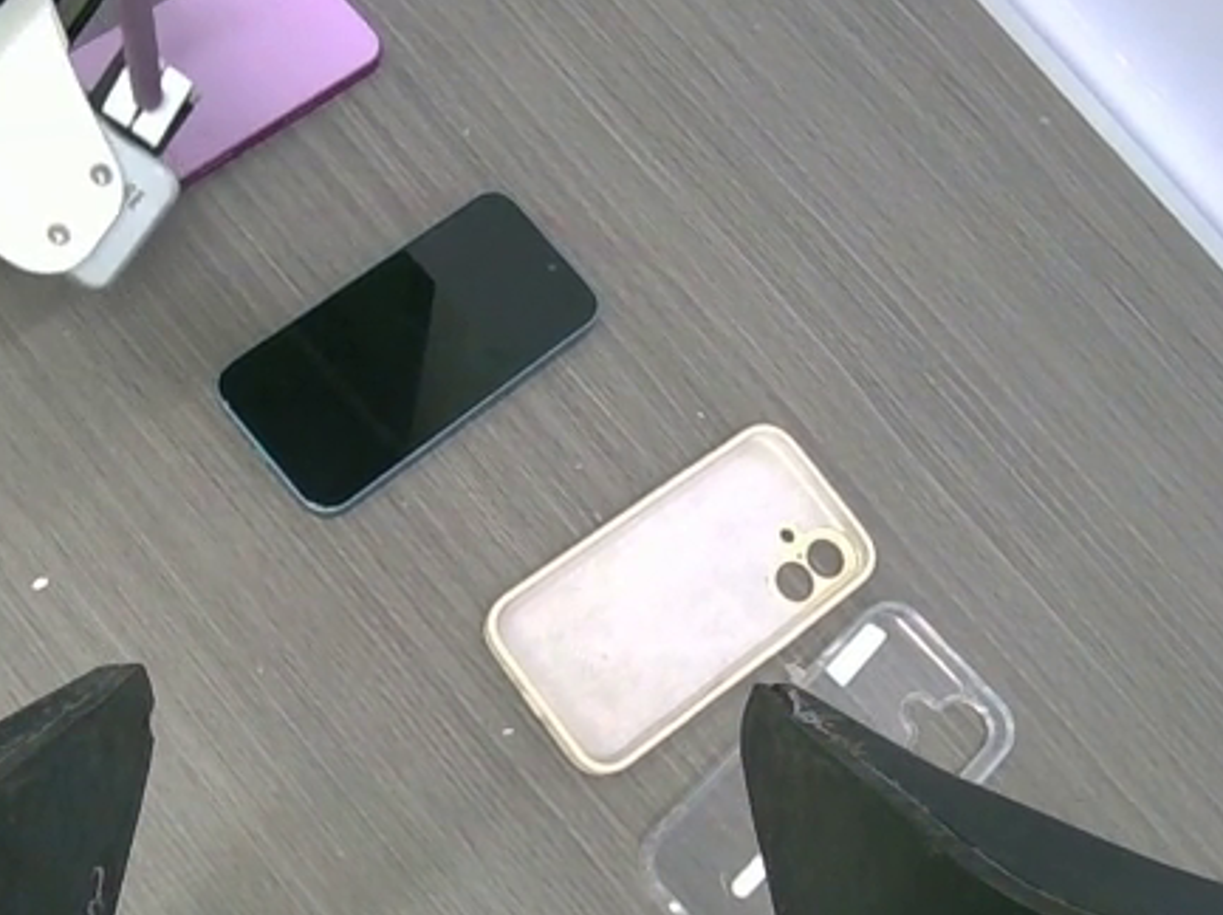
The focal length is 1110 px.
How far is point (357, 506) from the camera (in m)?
0.41
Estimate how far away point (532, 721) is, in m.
0.40
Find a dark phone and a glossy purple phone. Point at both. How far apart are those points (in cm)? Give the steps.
Dark phone: at (354, 391), depth ≈ 41.6 cm
Glossy purple phone: at (266, 38), depth ≈ 45.0 cm
Gap across the image ≈ 15.6 cm
Depth gap = 45.0 − 41.6 = 3.4 cm
Total distance = √(gap across the image² + depth gap²) = √(15.6² + 3.4²) = 16.0 cm
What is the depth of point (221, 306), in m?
0.42
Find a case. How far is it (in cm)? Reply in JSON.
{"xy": [888, 673], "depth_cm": 43.1}
